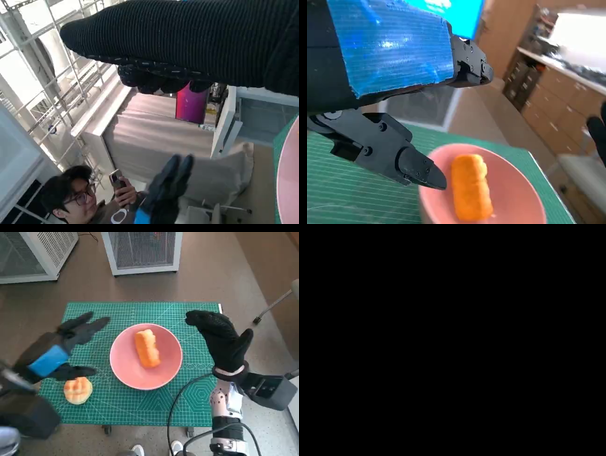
Looking at the bowl at (516, 191) and the spot at (540, 100), the one further back is the spot at (540, 100).
From the lens, the spot at (481, 44) is about 10.9 ft away.
The distance between the camera and the spot at (552, 90) comes out to 7.4 ft.
In the depth comparison of the spot at (522, 101) and the spot at (424, 133), the closer one is the spot at (424, 133).
The distance between the camera and the spot at (551, 90) comes out to 7.5 ft.
Along the camera's viewing axis, the spot at (499, 89) is 12.0 ft out.
